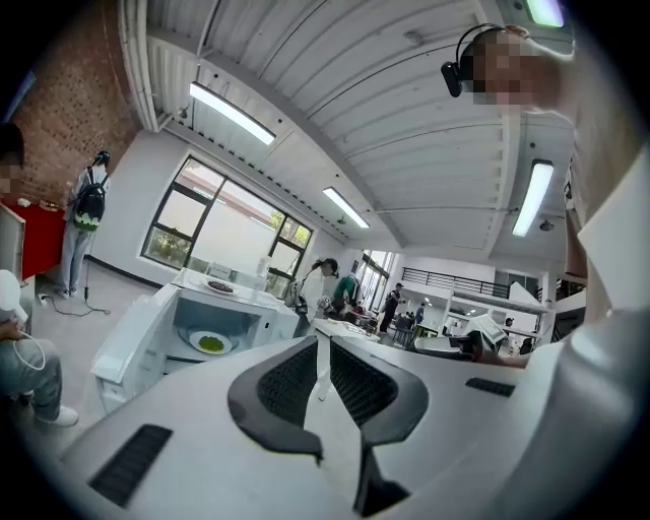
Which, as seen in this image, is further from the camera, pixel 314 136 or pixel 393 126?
pixel 314 136

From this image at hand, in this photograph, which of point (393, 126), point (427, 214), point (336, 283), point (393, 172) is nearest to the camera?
point (393, 126)

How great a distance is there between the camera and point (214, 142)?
2.135 metres

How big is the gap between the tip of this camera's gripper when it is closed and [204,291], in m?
0.468

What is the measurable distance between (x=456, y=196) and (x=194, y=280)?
2827 millimetres

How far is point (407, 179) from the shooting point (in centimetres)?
185.1

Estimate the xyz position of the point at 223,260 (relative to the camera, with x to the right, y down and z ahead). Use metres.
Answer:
(-2.254, -0.070, 3.090)

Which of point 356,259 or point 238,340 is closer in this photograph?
point 238,340

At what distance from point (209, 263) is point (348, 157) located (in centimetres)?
334.3

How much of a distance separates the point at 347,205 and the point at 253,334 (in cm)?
235.6

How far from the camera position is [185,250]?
2489mm

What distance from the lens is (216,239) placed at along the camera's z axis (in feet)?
9.575

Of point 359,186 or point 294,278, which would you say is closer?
point 359,186

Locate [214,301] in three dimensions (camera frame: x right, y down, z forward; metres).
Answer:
(-0.339, 0.116, 0.410)

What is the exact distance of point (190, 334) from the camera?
446 mm

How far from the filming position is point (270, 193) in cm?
323.9

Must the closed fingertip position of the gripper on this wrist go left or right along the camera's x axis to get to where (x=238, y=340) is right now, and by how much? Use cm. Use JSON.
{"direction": "left", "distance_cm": 38.3}

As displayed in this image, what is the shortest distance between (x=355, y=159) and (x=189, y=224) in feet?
10.772

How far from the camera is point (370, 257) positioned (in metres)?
5.737

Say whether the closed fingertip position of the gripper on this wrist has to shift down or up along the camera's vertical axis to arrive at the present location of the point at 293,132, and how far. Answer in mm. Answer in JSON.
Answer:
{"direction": "up", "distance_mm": 1835}

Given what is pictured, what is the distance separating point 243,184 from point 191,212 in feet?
4.134

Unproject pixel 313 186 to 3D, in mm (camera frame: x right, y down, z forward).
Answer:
(-228, -1540, 2866)

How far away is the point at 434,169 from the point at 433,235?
1.771m

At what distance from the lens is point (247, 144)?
82.94 inches

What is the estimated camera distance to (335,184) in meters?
2.593

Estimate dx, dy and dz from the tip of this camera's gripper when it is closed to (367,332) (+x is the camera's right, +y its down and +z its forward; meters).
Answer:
(0.554, 0.864, 1.795)

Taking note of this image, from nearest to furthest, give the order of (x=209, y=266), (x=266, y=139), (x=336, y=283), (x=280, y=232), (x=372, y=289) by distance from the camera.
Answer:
(x=266, y=139), (x=209, y=266), (x=280, y=232), (x=336, y=283), (x=372, y=289)
